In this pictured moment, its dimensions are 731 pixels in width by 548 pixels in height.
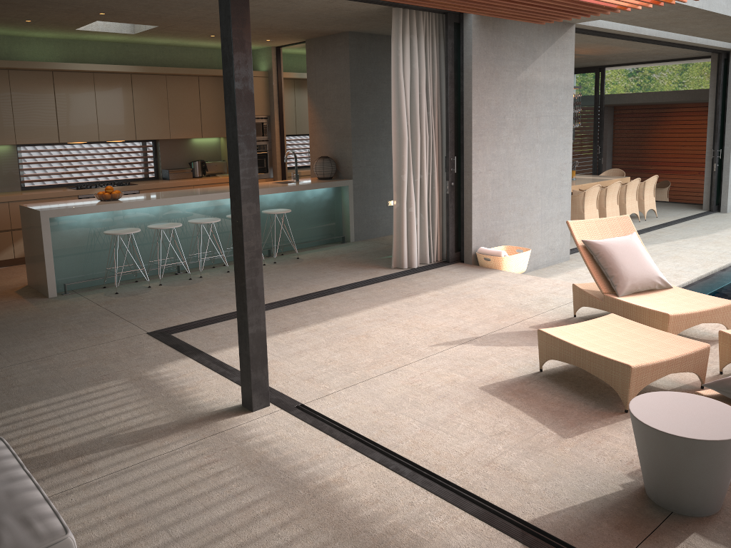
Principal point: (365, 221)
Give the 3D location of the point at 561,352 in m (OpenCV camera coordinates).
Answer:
(1.26, 0.85, 4.07)

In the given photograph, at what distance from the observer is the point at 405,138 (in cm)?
710

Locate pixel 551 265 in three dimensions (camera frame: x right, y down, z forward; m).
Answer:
(2.57, 0.61, 8.71)

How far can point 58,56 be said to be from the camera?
8726 millimetres

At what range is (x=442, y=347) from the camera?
15.7 ft

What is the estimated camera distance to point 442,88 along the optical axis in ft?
24.4

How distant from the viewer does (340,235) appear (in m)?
9.17

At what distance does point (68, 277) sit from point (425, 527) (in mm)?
5360

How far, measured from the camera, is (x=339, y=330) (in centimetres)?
525

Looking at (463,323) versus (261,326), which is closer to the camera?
(261,326)

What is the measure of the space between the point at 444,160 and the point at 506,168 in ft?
2.77

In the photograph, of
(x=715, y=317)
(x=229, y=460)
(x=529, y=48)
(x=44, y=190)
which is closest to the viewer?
(x=229, y=460)

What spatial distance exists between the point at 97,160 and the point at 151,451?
700cm

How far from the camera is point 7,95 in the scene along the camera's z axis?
8015 mm

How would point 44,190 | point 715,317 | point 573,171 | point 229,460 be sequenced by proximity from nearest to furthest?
point 229,460, point 715,317, point 44,190, point 573,171

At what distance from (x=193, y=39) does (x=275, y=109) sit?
1.75 metres

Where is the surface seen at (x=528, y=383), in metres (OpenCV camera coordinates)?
(1.06, 1.05, 4.09)

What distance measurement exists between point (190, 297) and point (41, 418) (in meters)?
2.65

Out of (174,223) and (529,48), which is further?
(529,48)

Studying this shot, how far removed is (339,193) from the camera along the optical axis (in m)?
9.08

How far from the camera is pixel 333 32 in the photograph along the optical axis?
877 centimetres

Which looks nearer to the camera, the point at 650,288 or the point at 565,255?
the point at 650,288

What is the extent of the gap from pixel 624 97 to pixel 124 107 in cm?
1208
